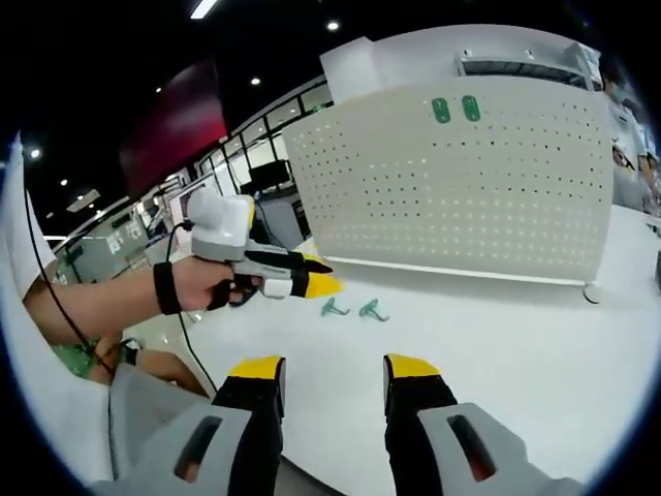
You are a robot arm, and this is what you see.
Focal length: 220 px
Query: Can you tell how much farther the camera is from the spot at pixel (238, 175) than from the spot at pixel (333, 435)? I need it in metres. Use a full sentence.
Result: In this image, the spot at pixel (238, 175) is behind the spot at pixel (333, 435) by roughly 4.934 m.
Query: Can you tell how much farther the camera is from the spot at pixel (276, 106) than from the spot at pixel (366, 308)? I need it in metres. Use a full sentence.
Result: In this image, the spot at pixel (276, 106) is behind the spot at pixel (366, 308) by roughly 3.284 m.
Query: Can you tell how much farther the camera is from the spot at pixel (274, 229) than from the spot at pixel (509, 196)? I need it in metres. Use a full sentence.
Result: In this image, the spot at pixel (274, 229) is behind the spot at pixel (509, 196) by roughly 2.266 m.
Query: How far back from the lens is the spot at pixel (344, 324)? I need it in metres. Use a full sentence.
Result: From the viewpoint of this photo, the spot at pixel (344, 324) is 0.368 m away.
